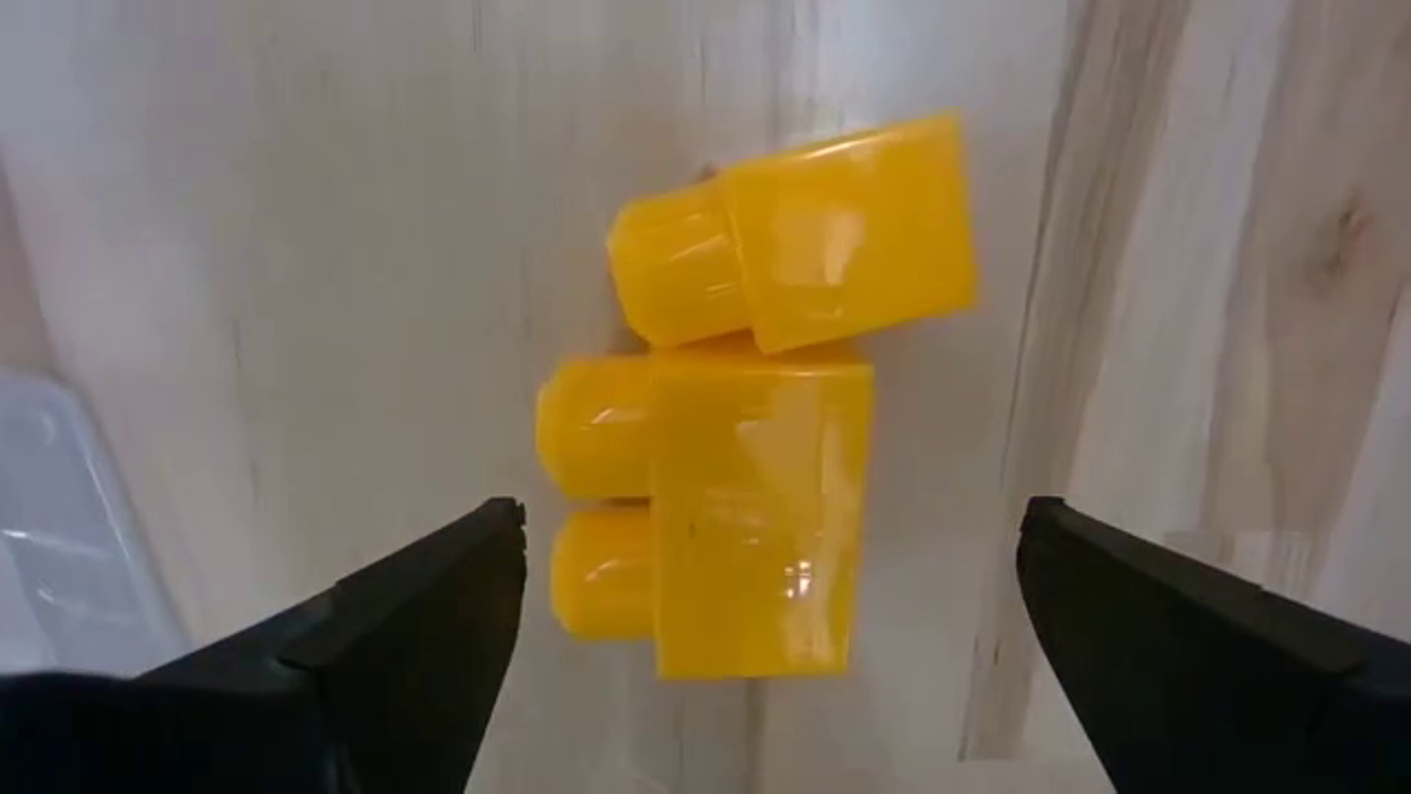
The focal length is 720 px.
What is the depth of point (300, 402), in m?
0.15
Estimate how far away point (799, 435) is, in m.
0.12
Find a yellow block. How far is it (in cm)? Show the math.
Pixel: (805, 250)
Opposite edges: (618, 292), (967, 207)
Size in pixels = sqrt((967 - 618)^2 + (292 - 207)^2) = 359 px
True size ≈ 5.8 cm
Distance from the camera = focal length * true size / size in pixels = 720 * 5.8 / 359 = 11.6 cm
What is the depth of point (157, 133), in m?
0.13
